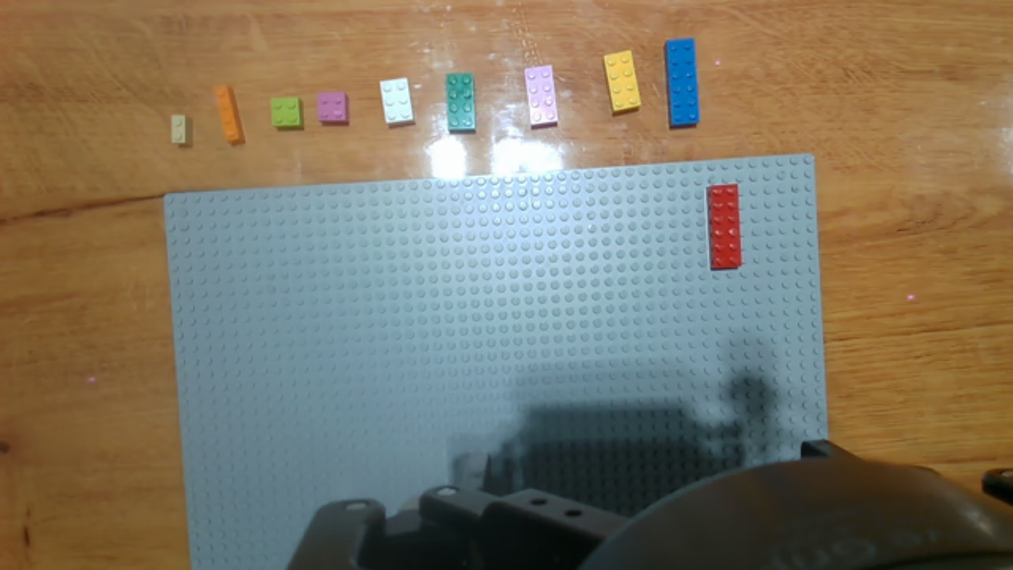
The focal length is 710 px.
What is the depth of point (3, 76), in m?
0.42
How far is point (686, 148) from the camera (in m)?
0.42
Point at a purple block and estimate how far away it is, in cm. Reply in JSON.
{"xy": [540, 79], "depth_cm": 41.6}
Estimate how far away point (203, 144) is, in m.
0.43
